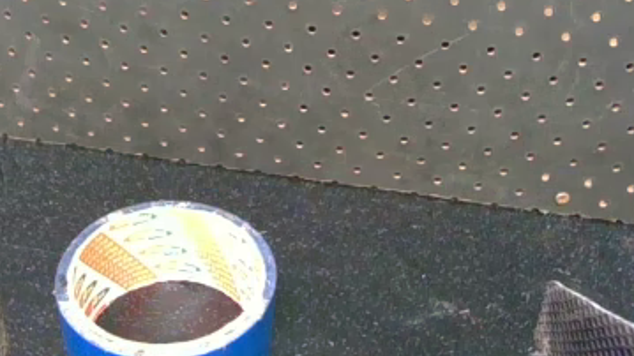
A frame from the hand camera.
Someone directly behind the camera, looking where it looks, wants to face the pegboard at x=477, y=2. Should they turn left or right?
right
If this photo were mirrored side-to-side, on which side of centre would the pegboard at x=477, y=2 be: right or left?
left
